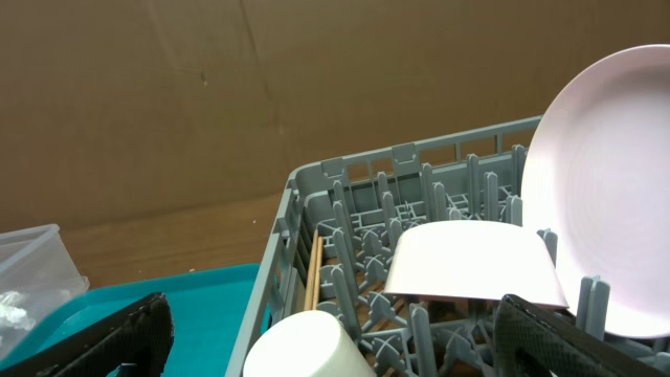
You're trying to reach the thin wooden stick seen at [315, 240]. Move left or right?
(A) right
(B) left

B

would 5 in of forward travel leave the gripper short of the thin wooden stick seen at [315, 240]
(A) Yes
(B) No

A

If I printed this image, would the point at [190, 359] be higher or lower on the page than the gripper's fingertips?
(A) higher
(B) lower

B

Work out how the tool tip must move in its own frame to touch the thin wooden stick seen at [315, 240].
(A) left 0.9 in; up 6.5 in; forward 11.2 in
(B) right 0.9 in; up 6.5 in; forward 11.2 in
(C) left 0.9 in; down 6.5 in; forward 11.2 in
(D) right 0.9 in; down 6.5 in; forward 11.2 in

C

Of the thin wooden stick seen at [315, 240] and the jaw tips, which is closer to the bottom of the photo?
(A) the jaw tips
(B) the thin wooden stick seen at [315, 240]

A

